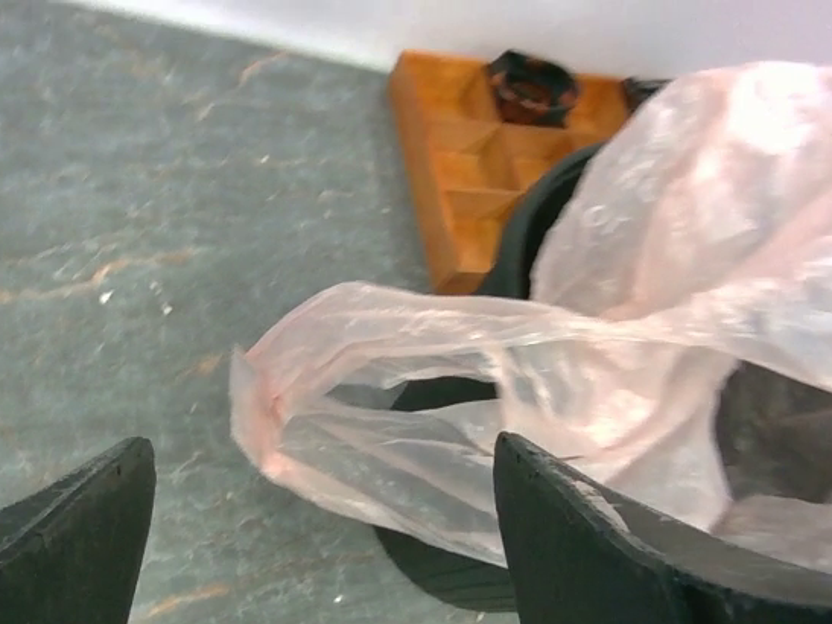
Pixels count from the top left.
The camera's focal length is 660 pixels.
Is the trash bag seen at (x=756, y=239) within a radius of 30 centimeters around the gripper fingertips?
Yes
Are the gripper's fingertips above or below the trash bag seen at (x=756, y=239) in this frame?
Below
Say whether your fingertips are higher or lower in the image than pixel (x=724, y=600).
Higher
